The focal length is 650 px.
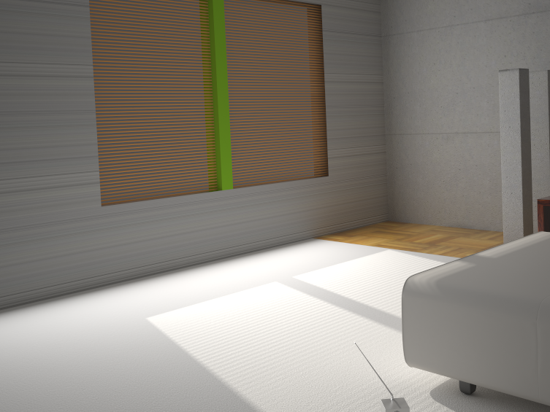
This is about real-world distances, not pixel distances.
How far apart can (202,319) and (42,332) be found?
1029 millimetres

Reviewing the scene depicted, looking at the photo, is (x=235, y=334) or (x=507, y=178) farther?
(x=507, y=178)

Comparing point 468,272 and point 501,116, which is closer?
point 468,272

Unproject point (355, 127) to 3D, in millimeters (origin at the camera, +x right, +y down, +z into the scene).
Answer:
(953, -926, 7579)

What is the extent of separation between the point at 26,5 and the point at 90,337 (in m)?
2.55

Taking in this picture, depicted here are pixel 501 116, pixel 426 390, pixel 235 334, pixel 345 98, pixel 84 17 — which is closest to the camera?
pixel 426 390

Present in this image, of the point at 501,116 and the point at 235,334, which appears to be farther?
the point at 501,116

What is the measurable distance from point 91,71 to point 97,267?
5.30ft

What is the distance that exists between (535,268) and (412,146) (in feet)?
15.3

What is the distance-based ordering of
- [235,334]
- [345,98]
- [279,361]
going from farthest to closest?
[345,98] → [235,334] → [279,361]

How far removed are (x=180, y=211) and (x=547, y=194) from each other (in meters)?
3.53

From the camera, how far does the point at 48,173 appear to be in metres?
5.10

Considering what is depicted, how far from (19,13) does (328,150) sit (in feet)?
11.8

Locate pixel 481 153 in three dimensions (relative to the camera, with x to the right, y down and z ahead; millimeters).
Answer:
(2291, -580, 7044)

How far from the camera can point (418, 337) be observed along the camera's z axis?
307 centimetres

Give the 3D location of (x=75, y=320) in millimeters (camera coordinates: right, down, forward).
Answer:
(-1364, 780, 4569)

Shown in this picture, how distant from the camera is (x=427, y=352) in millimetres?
3045

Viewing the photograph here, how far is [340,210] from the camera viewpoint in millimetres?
7484

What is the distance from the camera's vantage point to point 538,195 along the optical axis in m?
6.27

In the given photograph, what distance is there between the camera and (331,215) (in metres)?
7.38

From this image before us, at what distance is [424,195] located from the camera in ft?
25.2

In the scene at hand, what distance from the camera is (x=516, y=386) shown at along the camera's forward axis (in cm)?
274

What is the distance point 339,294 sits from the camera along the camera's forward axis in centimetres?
483
